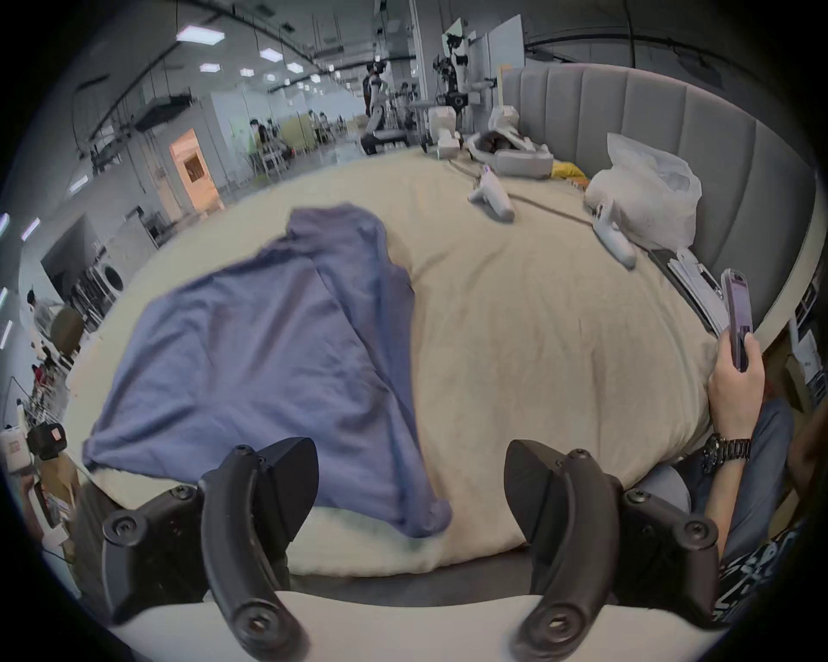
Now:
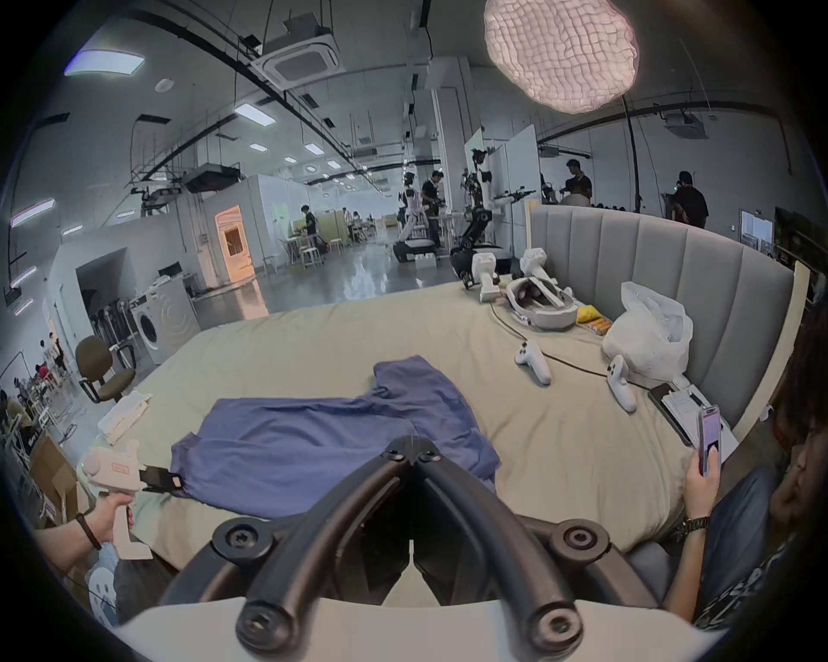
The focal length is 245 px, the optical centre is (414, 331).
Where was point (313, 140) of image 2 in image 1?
[270, 46]
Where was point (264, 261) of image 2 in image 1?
[226, 179]
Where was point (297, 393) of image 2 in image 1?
[213, 267]
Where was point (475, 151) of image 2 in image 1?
[450, 36]
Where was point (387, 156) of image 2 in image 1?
[357, 54]
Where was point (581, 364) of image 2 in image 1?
[557, 207]
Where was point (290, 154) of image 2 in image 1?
[245, 66]
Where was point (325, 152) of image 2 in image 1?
[285, 56]
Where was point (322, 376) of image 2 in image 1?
[240, 244]
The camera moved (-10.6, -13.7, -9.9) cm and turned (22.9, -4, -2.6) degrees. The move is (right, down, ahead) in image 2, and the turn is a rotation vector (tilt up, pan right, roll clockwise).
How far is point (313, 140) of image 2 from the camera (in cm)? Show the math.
Match in image 1: (270, 46)
Lens distortion: too large to triangulate
Estimated depth: about 528.5 cm
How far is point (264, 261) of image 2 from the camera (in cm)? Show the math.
Match in image 1: (226, 179)
Lens distortion: too large to triangulate
Estimated depth: about 597.0 cm
